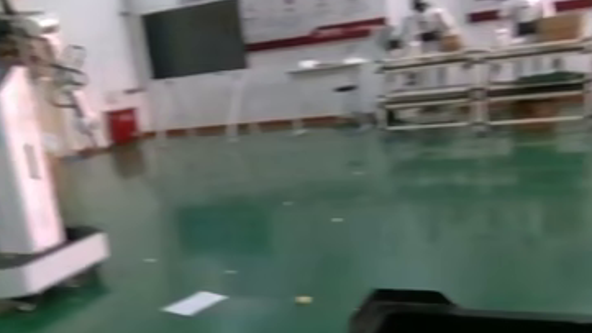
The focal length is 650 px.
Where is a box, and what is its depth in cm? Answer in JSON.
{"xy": [563, 27], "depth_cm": 551.4}
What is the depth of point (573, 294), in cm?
259.5
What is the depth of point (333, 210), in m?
4.228
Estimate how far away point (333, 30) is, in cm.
689.3
